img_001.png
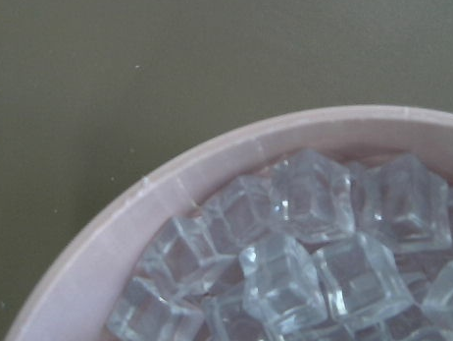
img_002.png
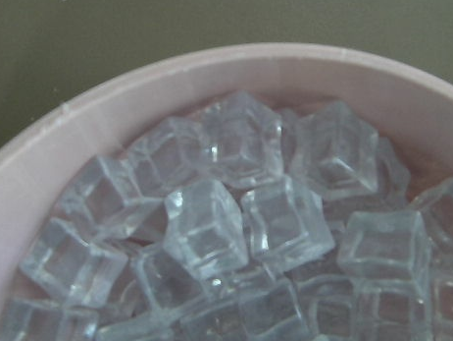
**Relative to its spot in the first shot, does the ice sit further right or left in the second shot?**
left

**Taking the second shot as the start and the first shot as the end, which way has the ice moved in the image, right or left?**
right

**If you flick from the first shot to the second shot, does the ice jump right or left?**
left

